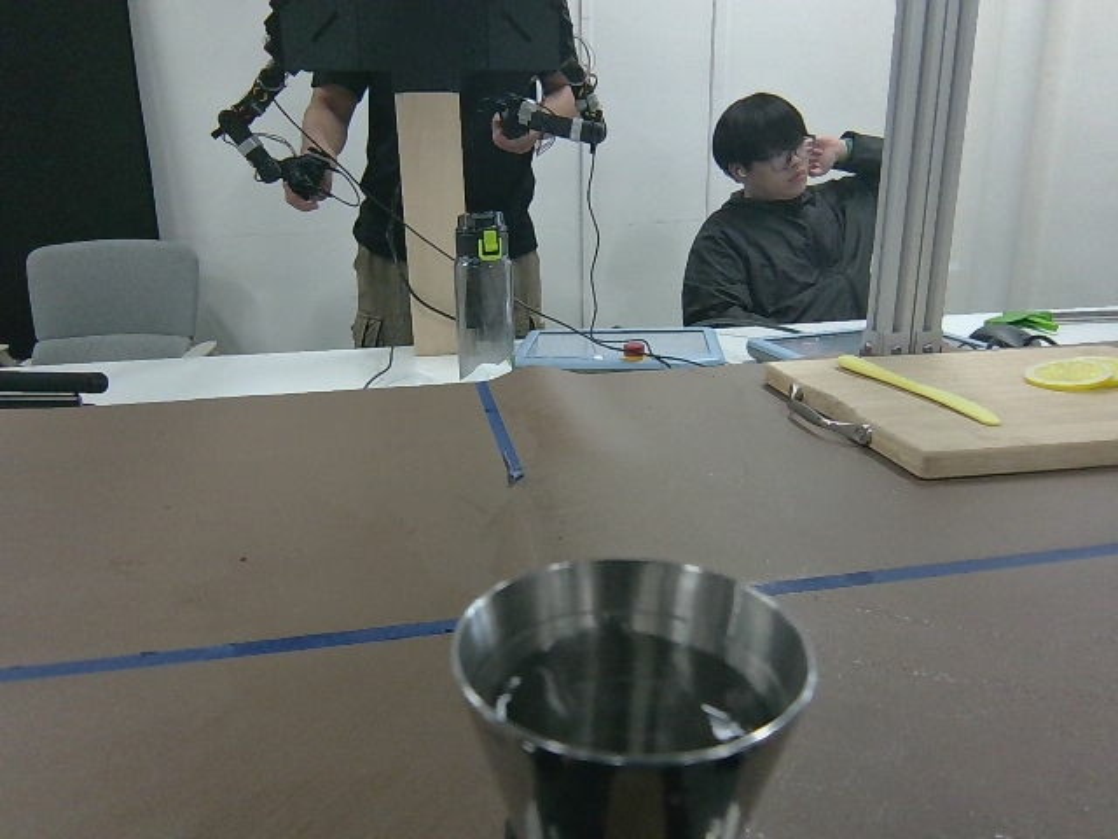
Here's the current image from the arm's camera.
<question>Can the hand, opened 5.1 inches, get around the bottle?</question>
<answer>Yes.</answer>
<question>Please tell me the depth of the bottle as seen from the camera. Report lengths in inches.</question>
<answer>Estimated at 36.6 inches.</answer>
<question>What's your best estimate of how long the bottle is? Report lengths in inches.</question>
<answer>I'd guess 6.8 inches.</answer>
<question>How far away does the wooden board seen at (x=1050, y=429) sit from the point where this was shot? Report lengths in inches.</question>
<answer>Looks like 19.9 inches.</answer>
